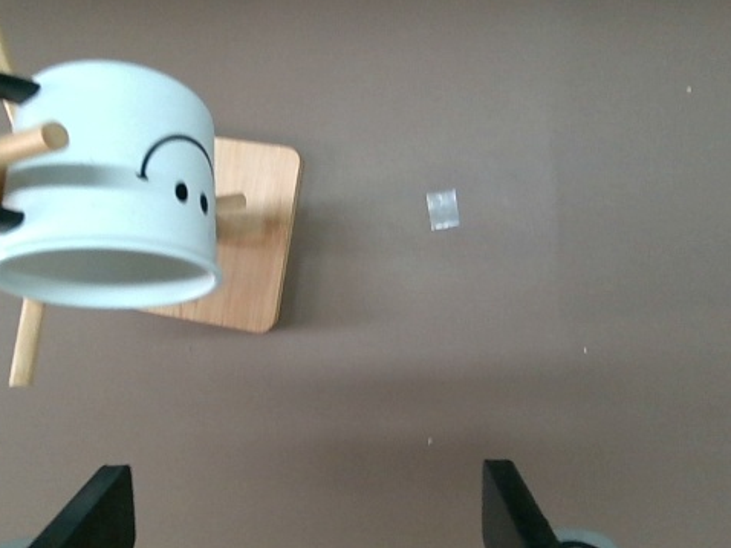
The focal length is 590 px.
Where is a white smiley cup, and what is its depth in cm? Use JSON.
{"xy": [104, 222], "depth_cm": 22.2}
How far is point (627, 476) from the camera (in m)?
0.467
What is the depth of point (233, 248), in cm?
51.2
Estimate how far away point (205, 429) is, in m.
0.520
